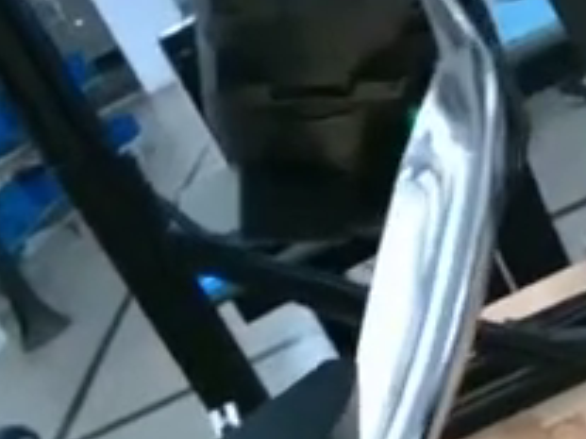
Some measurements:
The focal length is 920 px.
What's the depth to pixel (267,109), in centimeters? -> The depth is 25.9 centimeters.
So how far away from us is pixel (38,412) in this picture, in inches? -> Its depth is about 159.6 inches.
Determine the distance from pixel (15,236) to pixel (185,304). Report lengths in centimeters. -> Estimated: 520.1 centimeters.
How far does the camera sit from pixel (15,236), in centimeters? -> Looks like 566.8 centimeters.
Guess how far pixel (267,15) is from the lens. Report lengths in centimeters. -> Around 21.8 centimeters.
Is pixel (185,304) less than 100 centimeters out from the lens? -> yes
